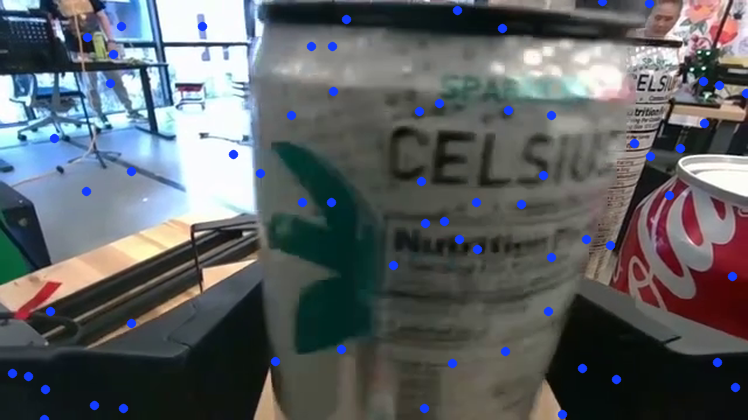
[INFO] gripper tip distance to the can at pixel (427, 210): 58 millimeters
